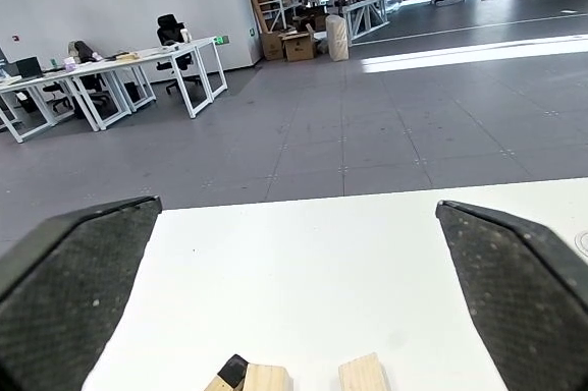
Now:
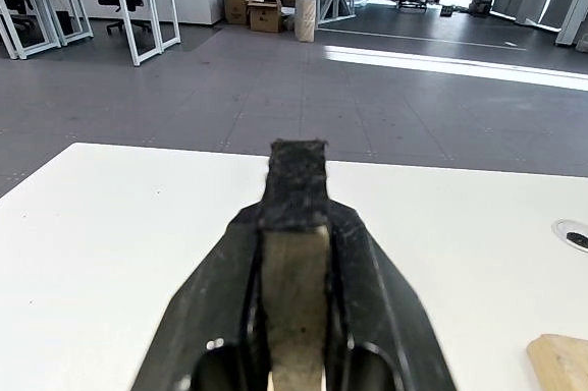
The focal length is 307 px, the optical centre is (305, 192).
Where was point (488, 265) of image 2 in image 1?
hidden
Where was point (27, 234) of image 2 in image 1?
hidden
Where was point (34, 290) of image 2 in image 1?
hidden
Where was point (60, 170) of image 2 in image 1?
hidden
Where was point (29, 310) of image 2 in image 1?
hidden
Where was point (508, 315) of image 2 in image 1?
hidden
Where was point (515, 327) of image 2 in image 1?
hidden
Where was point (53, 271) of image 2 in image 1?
hidden
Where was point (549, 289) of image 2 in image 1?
hidden
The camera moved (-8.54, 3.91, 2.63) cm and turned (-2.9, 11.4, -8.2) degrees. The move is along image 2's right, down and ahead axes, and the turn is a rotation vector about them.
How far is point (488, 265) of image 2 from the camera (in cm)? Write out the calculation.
Match in image 1: hidden, so can't triangulate
Estimated depth ~ 32.5 cm
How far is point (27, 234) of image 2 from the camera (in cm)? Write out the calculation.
Match in image 1: hidden, so can't triangulate
Estimated depth ~ 32.1 cm
